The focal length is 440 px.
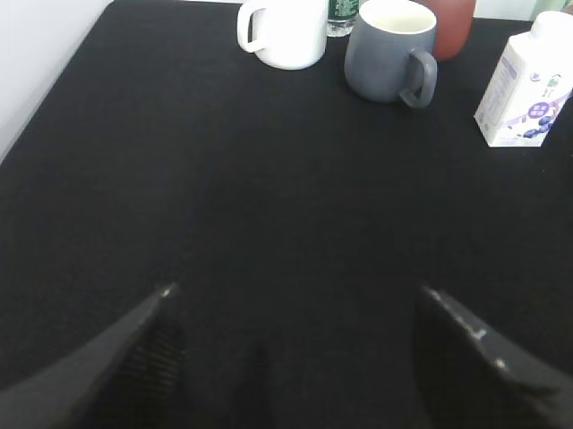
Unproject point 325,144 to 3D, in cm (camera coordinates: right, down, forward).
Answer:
(3.8, -5.4, 42.8)

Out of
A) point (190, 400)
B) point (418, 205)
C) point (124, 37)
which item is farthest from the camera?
point (124, 37)

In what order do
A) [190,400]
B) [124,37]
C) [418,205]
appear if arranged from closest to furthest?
[190,400] → [418,205] → [124,37]

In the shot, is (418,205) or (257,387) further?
(418,205)

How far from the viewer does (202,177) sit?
1.285 ft

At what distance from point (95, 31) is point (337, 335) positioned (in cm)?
47.5

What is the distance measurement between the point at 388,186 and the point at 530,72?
0.508ft

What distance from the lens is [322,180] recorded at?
396mm

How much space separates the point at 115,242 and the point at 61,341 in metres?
0.081

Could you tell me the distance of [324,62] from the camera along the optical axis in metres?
0.526

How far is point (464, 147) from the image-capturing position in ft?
1.426

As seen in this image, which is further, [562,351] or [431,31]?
[431,31]

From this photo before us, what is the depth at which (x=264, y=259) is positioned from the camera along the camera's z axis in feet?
1.103

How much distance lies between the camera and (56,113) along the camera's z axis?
44.2 cm

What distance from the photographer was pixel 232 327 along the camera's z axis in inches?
11.76

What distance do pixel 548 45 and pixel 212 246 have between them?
12.95 inches

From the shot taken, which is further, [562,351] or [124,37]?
[124,37]

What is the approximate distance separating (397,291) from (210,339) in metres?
0.137

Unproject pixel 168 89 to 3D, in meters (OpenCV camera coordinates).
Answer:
(-0.127, -0.119, 0.476)

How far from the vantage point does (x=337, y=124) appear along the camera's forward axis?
44.9 centimetres

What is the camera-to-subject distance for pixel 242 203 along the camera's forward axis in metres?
0.373

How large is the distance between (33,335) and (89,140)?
0.635 ft

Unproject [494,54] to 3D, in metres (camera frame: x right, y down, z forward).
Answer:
(0.260, -0.183, 0.556)
